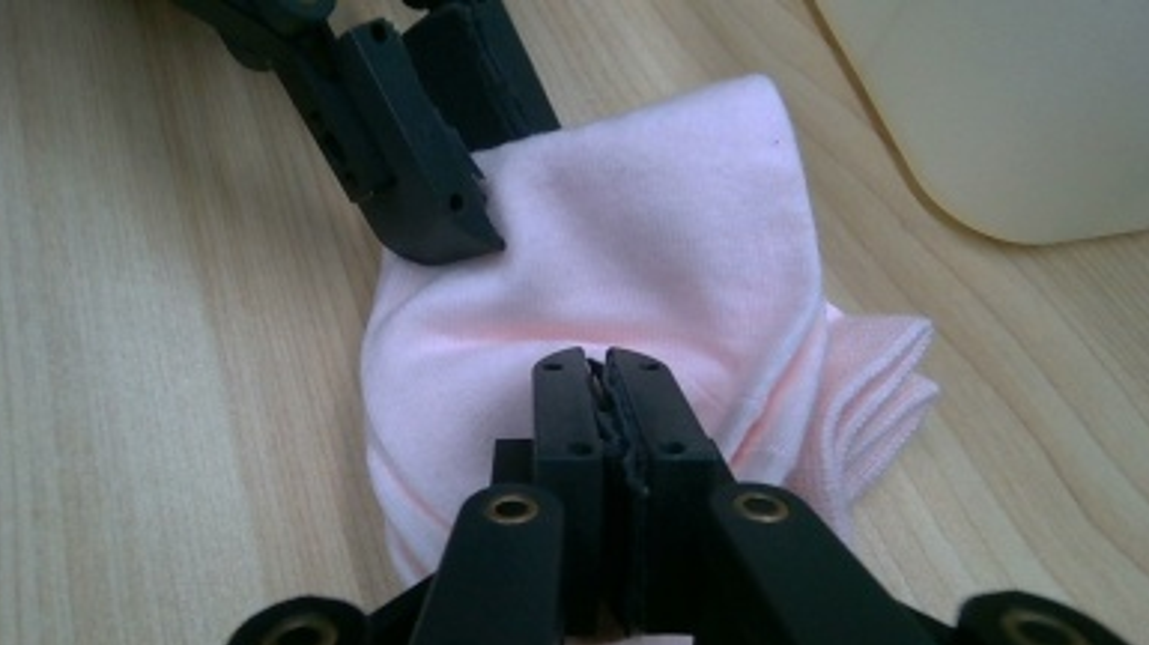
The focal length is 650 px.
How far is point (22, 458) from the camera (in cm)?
10.7
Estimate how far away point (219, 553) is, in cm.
10.4
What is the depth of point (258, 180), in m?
0.136
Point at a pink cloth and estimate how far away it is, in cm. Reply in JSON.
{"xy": [652, 216], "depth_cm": 9.6}
